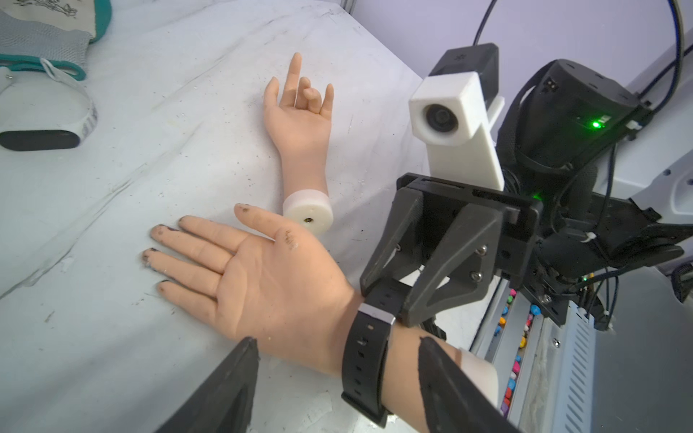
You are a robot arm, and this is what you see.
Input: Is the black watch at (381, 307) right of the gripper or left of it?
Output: Going by the photo, right.
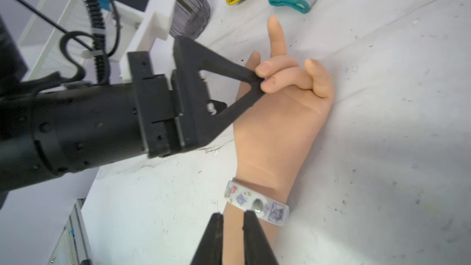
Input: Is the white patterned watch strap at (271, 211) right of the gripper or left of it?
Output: Going by the photo, right.
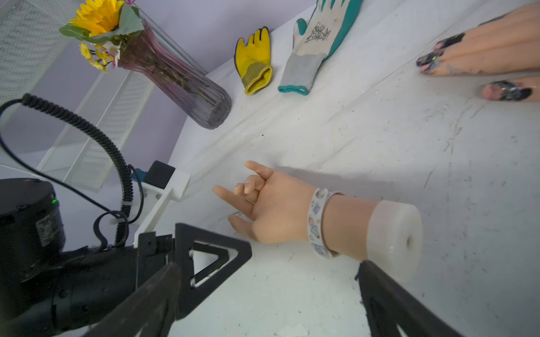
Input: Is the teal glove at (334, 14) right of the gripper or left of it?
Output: Going by the photo, right.
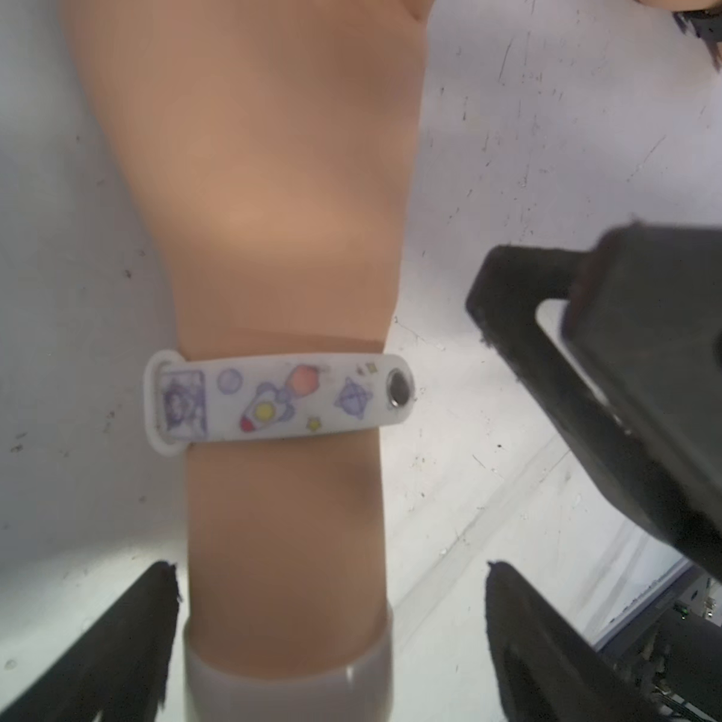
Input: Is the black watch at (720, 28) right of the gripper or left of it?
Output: Going by the photo, right.
